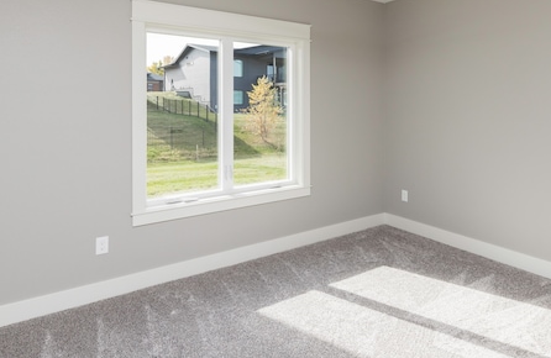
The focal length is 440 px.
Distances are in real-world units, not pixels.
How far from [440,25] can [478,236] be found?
200cm

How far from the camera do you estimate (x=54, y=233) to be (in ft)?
9.80

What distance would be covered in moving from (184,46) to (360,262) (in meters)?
2.29

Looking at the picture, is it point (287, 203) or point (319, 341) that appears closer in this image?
point (319, 341)

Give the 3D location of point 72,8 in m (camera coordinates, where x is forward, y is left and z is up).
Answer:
(2.94, 1.28, 1.09)

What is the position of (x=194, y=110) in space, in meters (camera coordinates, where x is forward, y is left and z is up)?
(3.67, 0.65, 0.56)

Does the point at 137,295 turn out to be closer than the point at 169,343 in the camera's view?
No

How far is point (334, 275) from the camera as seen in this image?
3468 mm

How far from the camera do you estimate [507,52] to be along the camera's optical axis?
347 cm

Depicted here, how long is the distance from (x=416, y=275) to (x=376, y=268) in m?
0.34

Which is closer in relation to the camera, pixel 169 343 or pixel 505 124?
pixel 169 343

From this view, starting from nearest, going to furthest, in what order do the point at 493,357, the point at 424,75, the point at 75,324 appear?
the point at 493,357, the point at 75,324, the point at 424,75

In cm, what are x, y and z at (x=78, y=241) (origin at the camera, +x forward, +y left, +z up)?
(308, 131, -42)

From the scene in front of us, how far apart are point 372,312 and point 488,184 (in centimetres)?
175

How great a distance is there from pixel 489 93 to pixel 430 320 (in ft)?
6.83

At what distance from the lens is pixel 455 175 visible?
158 inches

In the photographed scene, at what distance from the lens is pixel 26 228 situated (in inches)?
114

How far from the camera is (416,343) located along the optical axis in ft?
7.95

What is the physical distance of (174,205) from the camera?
3.50 metres

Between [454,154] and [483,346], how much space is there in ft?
6.88

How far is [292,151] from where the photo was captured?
13.9 feet

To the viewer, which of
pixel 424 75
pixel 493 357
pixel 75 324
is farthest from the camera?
pixel 424 75

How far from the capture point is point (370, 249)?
4061mm
